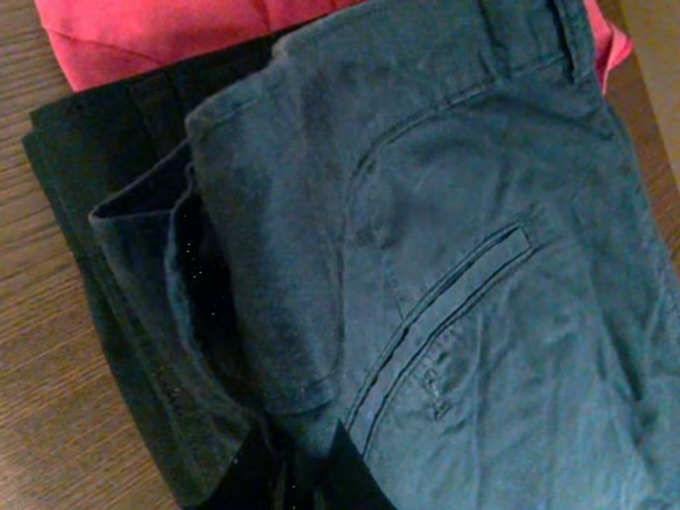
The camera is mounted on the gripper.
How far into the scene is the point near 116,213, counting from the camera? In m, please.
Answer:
0.110 metres
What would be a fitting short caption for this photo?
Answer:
Folded clothes on a wooden surface
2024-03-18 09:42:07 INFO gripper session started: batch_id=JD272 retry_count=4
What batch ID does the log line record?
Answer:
JD272
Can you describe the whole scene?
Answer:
A dark blue-grey garment with a slanted, stitched pocket lies on top of darker folded fabric, with a pinkish-red cloth showing behind at the top. The clothes rest on a brown wood-grain surface. The dark tips of a gripper poke in at the bottom edge.
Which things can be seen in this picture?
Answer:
Dark blue-grey trousers or shorts, a darker folded fabric, a pinkish-red cloth, a brown wood-grain surface and dark gripper tips are in view.
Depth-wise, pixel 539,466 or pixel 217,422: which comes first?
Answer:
pixel 217,422
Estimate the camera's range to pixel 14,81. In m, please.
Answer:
0.137 metres
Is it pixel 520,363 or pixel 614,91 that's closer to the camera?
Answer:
pixel 520,363
